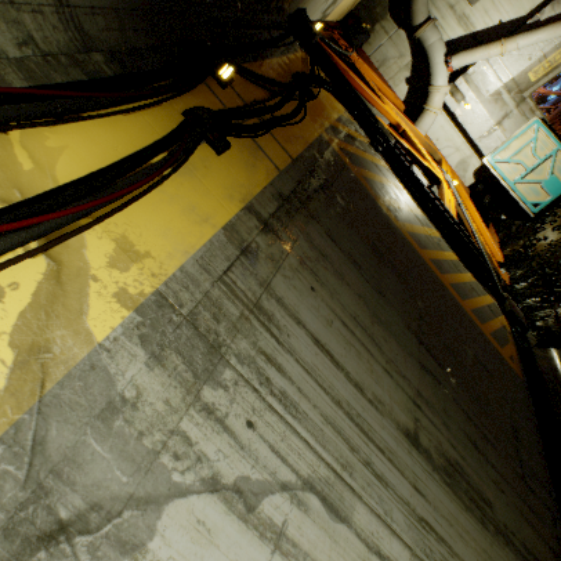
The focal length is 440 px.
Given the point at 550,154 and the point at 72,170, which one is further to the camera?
the point at 550,154

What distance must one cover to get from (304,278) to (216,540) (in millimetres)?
1938

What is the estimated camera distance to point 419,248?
596cm

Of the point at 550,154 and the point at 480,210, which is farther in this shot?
the point at 480,210

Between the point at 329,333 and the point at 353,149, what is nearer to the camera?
the point at 329,333

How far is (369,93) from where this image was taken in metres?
9.49

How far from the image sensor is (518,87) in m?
11.5

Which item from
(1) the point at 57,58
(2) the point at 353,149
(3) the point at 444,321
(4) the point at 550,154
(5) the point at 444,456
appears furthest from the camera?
(4) the point at 550,154

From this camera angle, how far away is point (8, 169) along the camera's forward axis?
1.92 meters

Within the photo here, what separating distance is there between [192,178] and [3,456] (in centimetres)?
200

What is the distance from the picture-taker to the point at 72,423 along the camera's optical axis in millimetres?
1569

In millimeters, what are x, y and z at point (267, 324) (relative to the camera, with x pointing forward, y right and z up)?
(2695, -82, -267)

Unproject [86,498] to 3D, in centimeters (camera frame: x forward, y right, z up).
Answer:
(148, -66, -74)

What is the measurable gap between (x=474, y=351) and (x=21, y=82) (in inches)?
204

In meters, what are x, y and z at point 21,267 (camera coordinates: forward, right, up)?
(1.73, -1.03, 0.05)

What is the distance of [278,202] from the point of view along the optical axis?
3645 millimetres

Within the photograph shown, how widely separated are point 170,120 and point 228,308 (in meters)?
1.48

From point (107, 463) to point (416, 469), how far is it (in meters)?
2.26

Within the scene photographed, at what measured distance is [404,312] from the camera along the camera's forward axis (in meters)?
4.39

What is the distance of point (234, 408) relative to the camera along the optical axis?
216cm

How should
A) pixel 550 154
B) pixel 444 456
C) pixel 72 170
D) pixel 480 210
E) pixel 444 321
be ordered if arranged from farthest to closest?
1. pixel 480 210
2. pixel 550 154
3. pixel 444 321
4. pixel 444 456
5. pixel 72 170

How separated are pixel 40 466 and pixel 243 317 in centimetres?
133

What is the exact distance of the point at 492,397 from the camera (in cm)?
500
